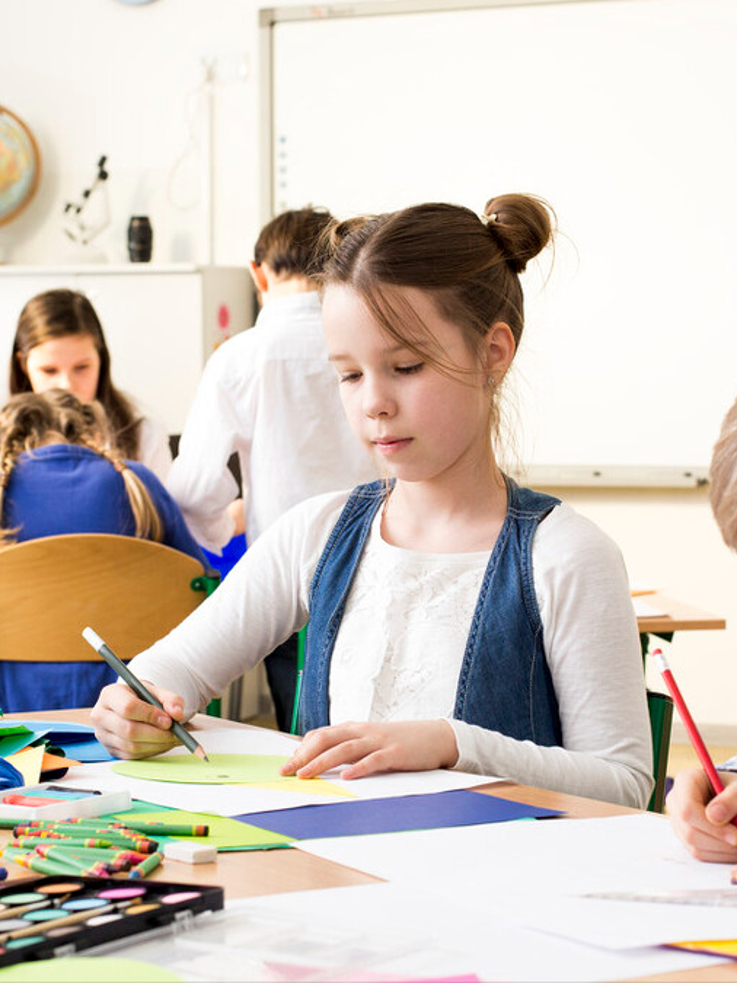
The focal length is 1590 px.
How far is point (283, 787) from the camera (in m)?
1.304
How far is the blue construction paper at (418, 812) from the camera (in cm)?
121.6
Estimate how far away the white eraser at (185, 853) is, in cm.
107.6
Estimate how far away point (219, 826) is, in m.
1.149
